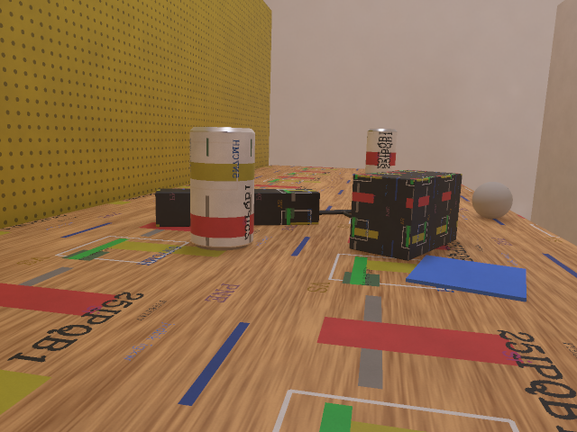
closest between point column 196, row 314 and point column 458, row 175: point column 196, row 314
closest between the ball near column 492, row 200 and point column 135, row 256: point column 135, row 256
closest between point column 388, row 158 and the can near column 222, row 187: the can near column 222, row 187
